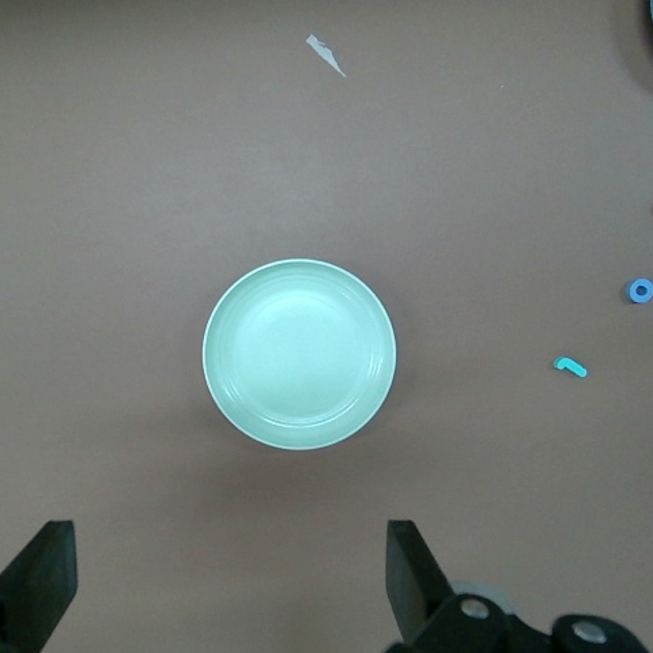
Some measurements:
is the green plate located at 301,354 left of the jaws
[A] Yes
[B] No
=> [B]
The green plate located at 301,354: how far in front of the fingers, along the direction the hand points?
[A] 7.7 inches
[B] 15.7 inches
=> [B]
